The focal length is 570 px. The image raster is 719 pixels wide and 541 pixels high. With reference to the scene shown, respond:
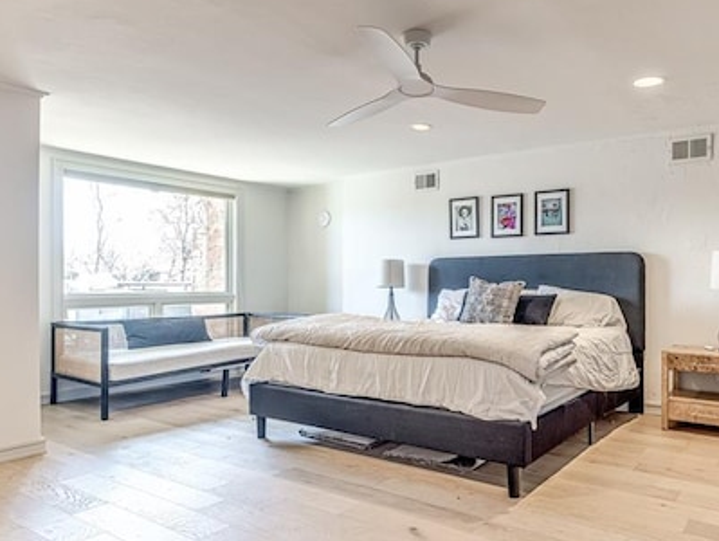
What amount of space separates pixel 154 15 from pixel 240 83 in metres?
0.91

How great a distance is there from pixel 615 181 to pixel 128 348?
15.2ft

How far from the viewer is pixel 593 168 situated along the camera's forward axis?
15.5ft

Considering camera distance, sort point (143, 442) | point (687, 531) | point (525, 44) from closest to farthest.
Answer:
point (687, 531)
point (525, 44)
point (143, 442)

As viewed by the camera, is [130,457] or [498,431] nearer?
[498,431]

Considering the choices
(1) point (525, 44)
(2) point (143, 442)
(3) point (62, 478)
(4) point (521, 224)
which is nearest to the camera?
(1) point (525, 44)

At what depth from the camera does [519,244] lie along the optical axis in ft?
17.0

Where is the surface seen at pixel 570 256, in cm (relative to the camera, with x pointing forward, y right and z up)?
(475, 185, 12)

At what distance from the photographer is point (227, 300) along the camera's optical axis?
23.1ft

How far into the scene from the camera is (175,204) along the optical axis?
21.6 feet

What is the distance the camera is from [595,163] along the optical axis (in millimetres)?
4715

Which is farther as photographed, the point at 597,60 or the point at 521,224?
the point at 521,224

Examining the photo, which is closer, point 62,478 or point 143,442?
point 62,478

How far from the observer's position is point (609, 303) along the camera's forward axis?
14.4 feet

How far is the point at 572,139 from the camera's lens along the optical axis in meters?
4.66

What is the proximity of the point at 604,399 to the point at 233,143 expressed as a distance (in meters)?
3.68

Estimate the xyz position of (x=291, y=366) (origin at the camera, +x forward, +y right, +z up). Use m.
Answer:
(3.84, -0.43, -0.63)

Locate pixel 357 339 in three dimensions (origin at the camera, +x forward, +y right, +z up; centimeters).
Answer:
(351, 1, -42)

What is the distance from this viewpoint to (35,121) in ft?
12.8

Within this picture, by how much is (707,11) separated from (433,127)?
7.45ft

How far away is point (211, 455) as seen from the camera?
373 centimetres

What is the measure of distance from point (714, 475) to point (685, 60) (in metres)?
2.30

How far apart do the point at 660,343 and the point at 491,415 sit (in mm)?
2330
